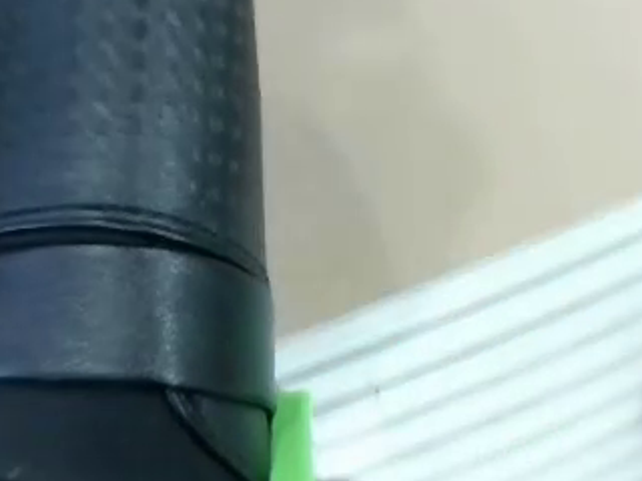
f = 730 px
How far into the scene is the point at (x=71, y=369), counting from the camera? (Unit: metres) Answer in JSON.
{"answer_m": 0.099}
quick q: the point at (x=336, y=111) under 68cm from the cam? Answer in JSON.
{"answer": true}
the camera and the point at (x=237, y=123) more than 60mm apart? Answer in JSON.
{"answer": true}
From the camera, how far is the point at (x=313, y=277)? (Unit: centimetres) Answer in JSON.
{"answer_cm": 32.8}
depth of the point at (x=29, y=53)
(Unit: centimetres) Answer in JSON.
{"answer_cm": 11.1}
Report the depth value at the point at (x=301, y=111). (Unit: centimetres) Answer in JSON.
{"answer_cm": 30.8}
